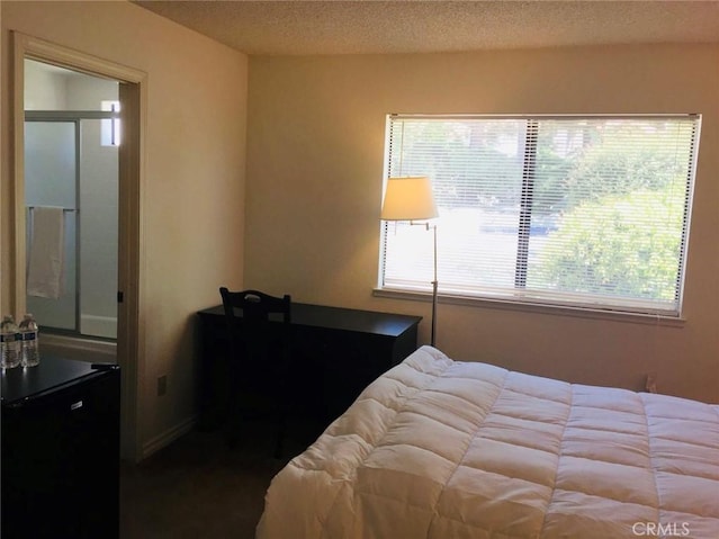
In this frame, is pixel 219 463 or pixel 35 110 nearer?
pixel 219 463

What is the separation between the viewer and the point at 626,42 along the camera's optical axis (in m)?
3.10

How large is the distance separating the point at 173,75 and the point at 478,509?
2743mm

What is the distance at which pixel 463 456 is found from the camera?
1769 mm

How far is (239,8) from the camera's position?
112 inches

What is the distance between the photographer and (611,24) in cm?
282

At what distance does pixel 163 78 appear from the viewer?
3.13 meters

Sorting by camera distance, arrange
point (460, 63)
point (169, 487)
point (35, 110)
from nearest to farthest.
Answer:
point (169, 487) → point (460, 63) → point (35, 110)

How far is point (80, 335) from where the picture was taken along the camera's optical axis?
4.58m

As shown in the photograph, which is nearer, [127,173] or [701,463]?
[701,463]

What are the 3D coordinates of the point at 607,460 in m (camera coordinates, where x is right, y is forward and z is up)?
(0.76, 1.77, -0.59)

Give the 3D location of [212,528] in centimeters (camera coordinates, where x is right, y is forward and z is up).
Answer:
(-66, 258, -115)

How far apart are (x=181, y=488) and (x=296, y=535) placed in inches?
60.3

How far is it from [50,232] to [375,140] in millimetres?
2645

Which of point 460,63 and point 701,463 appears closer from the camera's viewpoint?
point 701,463

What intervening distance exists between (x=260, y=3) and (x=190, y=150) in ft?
3.26

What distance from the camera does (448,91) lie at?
3.49 m

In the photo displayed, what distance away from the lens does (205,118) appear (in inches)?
138

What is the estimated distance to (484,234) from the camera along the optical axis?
357 centimetres

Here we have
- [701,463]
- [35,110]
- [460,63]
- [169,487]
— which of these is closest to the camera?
[701,463]

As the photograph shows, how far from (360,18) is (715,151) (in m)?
2.01

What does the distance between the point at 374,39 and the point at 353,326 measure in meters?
1.64

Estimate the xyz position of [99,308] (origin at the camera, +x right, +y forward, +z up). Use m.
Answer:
(-2.13, 4.74, -0.32)
